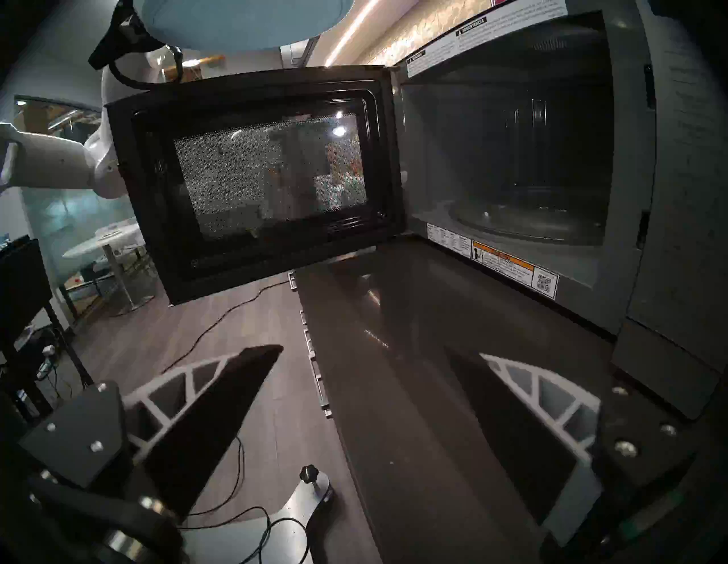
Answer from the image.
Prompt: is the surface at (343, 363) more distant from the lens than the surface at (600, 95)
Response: no

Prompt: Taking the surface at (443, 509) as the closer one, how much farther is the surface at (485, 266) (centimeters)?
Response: ~25.2 centimetres

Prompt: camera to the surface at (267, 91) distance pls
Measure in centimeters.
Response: ~36.1 centimetres

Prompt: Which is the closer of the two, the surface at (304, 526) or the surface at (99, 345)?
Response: the surface at (304, 526)

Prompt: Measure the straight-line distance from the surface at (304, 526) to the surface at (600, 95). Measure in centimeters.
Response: ~126.0 centimetres

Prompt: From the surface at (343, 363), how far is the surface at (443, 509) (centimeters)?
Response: ~14.3 centimetres

